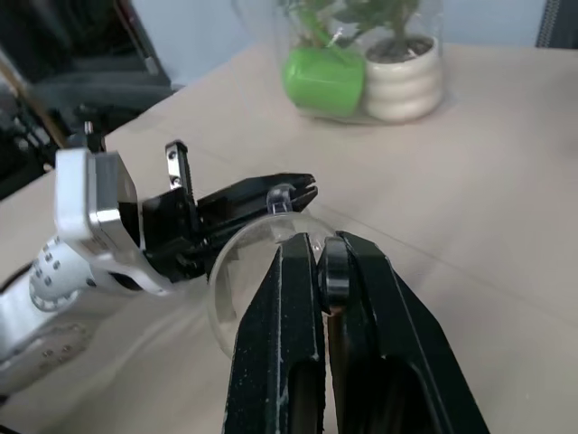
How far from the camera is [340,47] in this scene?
1.212 feet

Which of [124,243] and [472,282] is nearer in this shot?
[124,243]

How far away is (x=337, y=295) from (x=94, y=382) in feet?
1.00

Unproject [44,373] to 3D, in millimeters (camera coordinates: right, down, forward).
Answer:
(-171, 113, 253)

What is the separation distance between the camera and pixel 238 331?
0.06m

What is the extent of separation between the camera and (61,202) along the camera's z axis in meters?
0.16

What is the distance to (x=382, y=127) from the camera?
433 millimetres

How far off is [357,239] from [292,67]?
359 mm

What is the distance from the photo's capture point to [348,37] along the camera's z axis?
0.36 m

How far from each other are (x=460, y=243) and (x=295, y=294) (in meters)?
0.27

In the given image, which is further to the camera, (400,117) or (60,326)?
(400,117)

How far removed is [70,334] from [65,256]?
0.06m

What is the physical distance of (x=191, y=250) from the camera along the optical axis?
0.22 m

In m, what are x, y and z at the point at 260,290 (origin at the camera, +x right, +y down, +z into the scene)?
(-0.005, 0.015, 0.072)

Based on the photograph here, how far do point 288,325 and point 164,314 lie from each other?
0.30 m

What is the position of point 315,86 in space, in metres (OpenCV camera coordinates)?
(0.036, -0.145, 0.396)

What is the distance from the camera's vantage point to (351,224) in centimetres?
33.9

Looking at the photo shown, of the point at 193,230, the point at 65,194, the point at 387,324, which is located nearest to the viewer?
the point at 387,324

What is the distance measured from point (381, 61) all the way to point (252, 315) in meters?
0.38

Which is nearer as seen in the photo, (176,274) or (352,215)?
(176,274)

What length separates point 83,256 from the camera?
7.09 inches

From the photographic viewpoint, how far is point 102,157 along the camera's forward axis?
17.5 centimetres

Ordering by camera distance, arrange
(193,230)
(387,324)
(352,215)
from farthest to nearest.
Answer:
1. (352,215)
2. (193,230)
3. (387,324)
